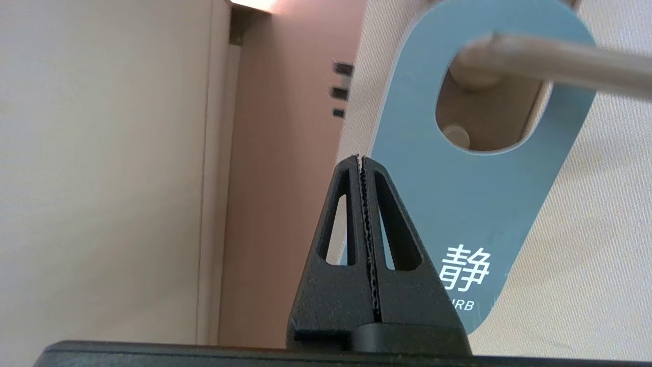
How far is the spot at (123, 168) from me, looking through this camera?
About 17.4 inches

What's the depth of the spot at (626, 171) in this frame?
About 7.2 inches

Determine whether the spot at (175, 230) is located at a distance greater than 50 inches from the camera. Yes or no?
No

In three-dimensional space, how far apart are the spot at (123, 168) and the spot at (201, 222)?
About 7.1 inches

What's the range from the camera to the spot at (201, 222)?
About 23.3 inches

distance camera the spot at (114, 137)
About 16.4 inches

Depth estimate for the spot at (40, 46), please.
About 12.8 inches

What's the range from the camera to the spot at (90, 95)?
About 14.9 inches

